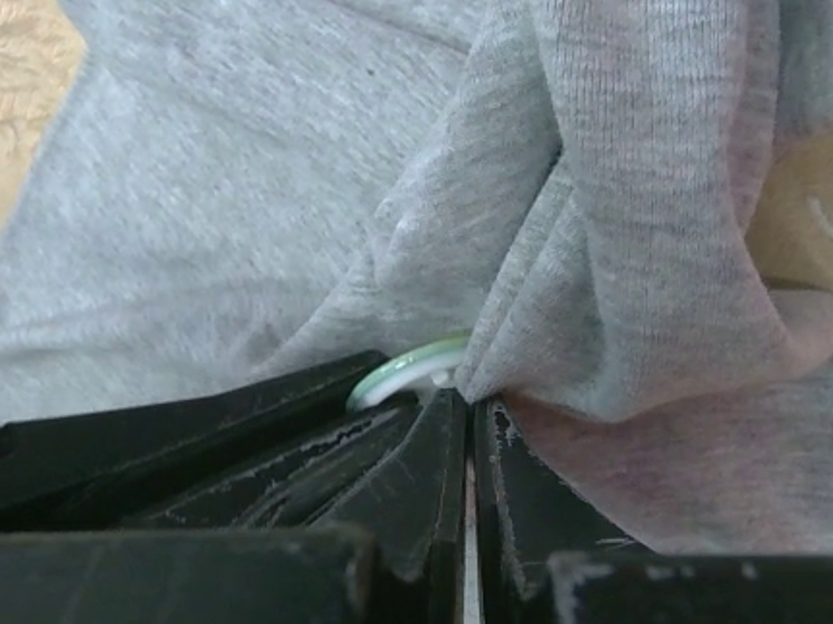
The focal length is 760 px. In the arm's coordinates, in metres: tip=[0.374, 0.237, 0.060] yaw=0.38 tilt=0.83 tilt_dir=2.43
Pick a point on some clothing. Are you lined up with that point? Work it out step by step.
Clothing: pixel (406, 95)
Going straight down, the gripper lands at: (555, 361)
Error right in the picture ≈ -0.033 m
Error up in the picture ≈ 0.064 m
Picture right, in the arm's axes = (cos(yaw), sin(yaw)) = (cos(0.38), sin(0.38)) = (0.929, 0.371)
Picture up, in the arm's axes = (-sin(yaw), cos(yaw)) = (-0.371, 0.929)
Move = error right × picture right + error up × picture up = -0.033 × (0.929, 0.371) + 0.064 × (-0.371, 0.929) = (-0.054, 0.047) m
Goal = tip + move = (0.374, 0.237) + (-0.054, 0.047) = (0.320, 0.284) m
Length of the move = √((-0.054)² + 0.047²) = 0.072 m
Lined up (within 0.02 m)? 0.072 ≥ 0.02, so no
